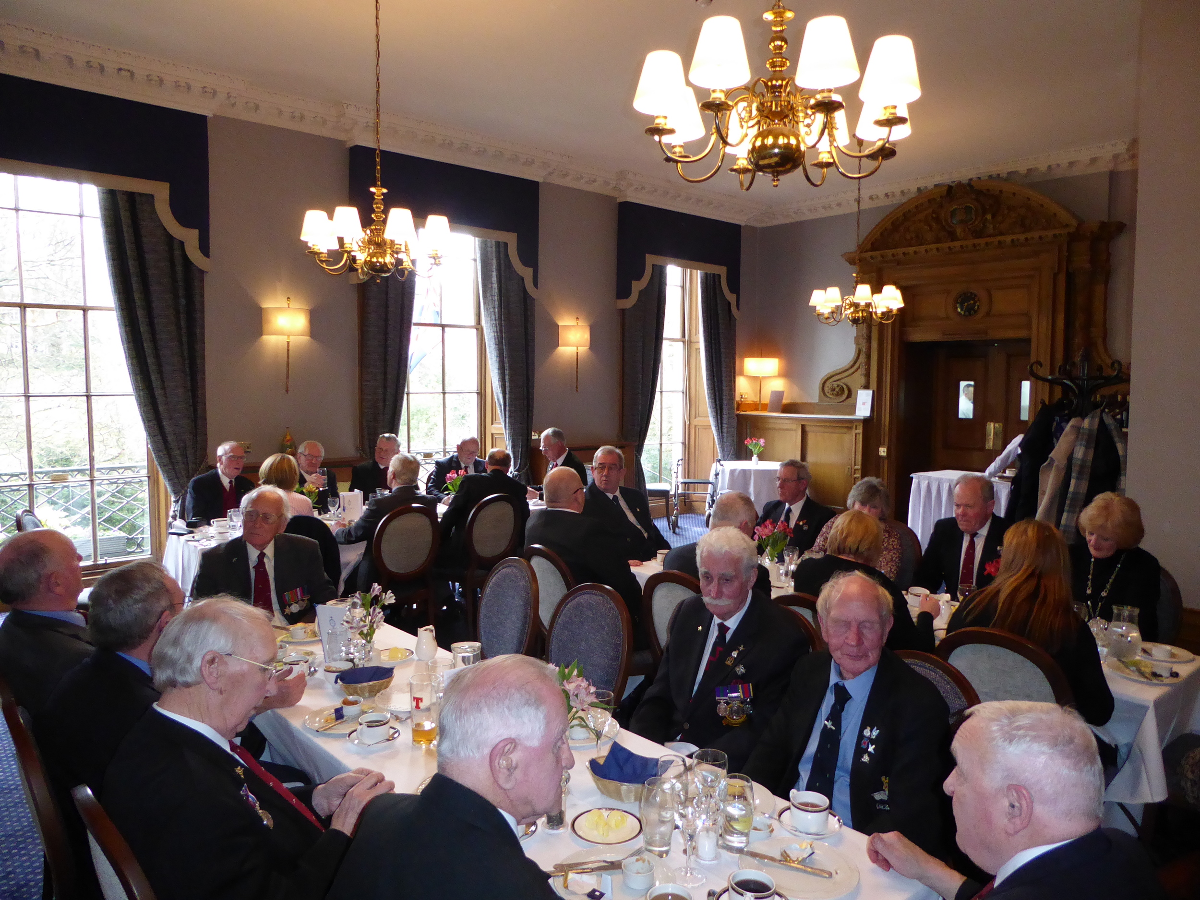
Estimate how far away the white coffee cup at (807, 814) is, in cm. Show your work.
Endpoints: (809, 790), (809, 833)
Actual span ~ 9.9 cm
Span in pixels = 833 - 790 = 43 px
Focal length ~ 810 px
Depth = focal length * actual span / span in pixels = 810 * 9.9 / 43 = 186.5 cm
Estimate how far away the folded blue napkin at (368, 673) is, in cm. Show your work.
Endpoints: (336, 677), (393, 672)
Actual span ~ 19.1 cm
Span in pixels = sqrt((393 - 336)**2 + (677 - 672)**2) = 57 px
Depth = focal length * actual span / span in pixels = 810 * 19.1 / 57 = 271.4 cm
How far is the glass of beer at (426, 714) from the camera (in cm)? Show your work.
Endpoints: (424, 672), (424, 745)
Actual span ~ 21.9 cm
Span in pixels = 745 - 672 = 73 px
Depth = focal length * actual span / span in pixels = 810 * 21.9 / 73 = 243.0 cm
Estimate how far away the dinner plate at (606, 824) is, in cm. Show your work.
Endpoints: (571, 826), (641, 826)
Actual span ~ 16.1 cm
Span in pixels = 641 - 571 = 70 px
Depth = focal length * actual span / span in pixels = 810 * 16.1 / 70 = 186.3 cm
